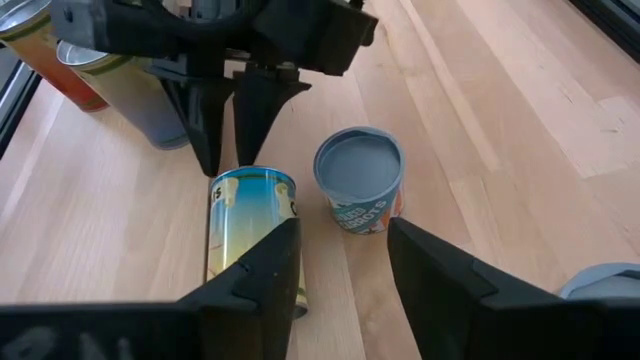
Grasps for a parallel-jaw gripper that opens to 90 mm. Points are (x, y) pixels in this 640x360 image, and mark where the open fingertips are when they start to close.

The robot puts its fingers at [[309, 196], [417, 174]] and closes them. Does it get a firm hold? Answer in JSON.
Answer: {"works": true}

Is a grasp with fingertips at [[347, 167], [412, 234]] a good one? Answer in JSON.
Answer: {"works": false, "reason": "finger_hits_object"}

